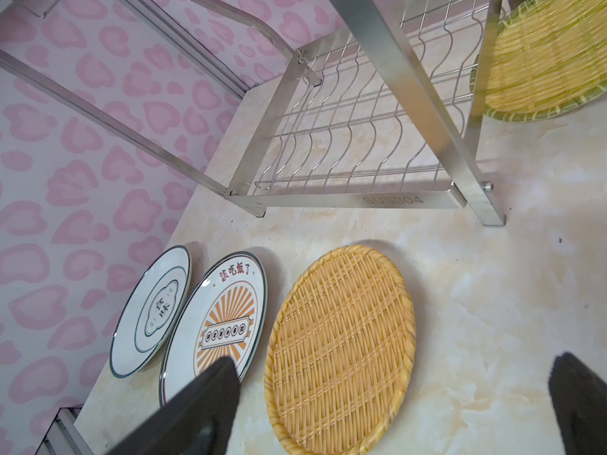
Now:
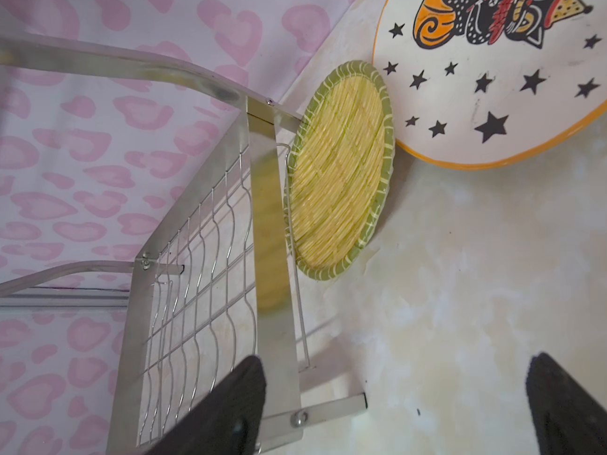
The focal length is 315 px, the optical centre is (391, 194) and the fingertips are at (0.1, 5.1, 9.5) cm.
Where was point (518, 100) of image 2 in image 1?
out of view
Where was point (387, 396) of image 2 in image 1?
[530, 223]
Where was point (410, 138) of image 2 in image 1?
out of view
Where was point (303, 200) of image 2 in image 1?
[496, 64]
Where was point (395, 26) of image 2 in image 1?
out of view
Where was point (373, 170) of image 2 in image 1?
out of view
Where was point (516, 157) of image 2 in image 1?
out of view
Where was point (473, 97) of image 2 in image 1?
out of view
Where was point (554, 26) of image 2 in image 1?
out of view
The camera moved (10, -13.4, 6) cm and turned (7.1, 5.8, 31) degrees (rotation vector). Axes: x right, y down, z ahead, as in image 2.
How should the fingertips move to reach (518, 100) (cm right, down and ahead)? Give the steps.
Same point in image 1: out of view, so can't triangulate
Depth ≈ 19.3 cm
Right of the camera ≈ 7.8 cm
Down from the camera ≈ -5.4 cm
From the fingertips = (right, down, depth) − fingertips = (7.8, -5.4, 19.3) − (0.1, 5.1, 9.5) = (7.7, -10.5, 9.8) cm
Between the fingers? no
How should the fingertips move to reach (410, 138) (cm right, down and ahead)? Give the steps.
Same point in image 1: out of view, so can't triangulate
Depth ≈ 23.1 cm
Right of the camera ≈ 1.4 cm
Down from the camera ≈ -3.8 cm
From the fingertips = (right, down, depth) − fingertips = (1.4, -3.8, 23.1) − (0.1, 5.1, 9.5) = (1.3, -8.9, 13.6) cm
Between the fingers? no
